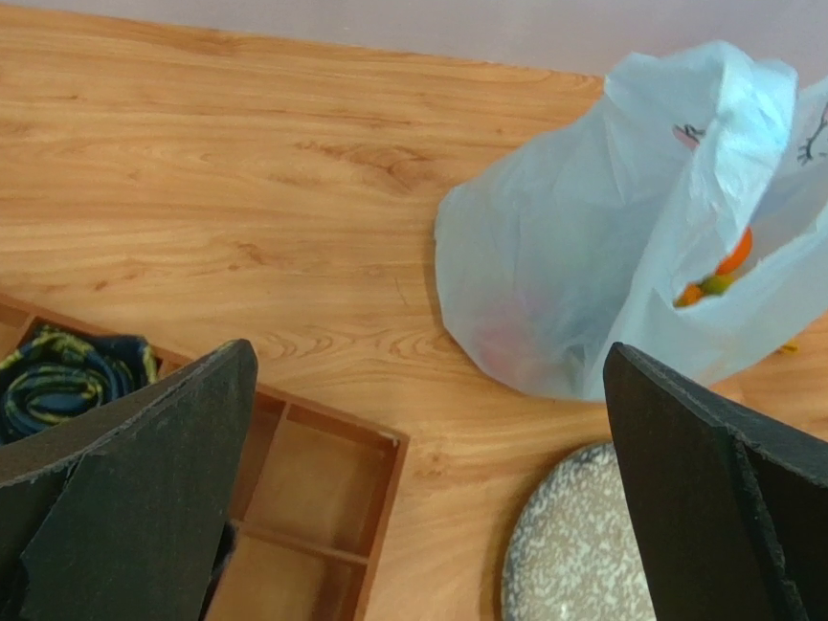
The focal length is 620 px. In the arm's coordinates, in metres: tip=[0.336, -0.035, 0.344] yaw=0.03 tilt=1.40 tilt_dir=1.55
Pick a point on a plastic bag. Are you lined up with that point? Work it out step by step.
Plastic bag: pixel (600, 220)
Where the gripper would land, going straight down: (285, 532)
Gap right in the picture ~ 0.149 m
Gap up in the picture ~ 0.165 m
Picture right, in the arm's axes = (cos(yaw), sin(yaw)) = (cos(0.03), sin(0.03)) = (1.000, 0.030)
Picture up, in the arm's axes = (-sin(yaw), cos(yaw)) = (-0.030, 1.000)
Move = gap right * picture right + gap up * picture up = 0.149 * (1.000, 0.030) + 0.165 * (-0.030, 1.000) = (0.144, 0.169) m
Goal = tip + move = (0.336, -0.035) + (0.144, 0.169) = (0.480, 0.134) m
Distance to move = sqrt(0.144**2 + 0.169**2) = 0.222 m
Lined up (within 0.02 m)? 0.222 >= 0.02, so no
